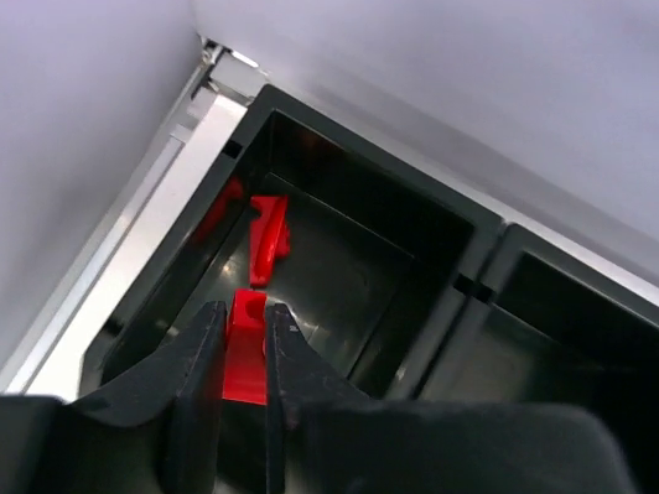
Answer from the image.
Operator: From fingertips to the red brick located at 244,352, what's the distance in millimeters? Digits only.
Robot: 13
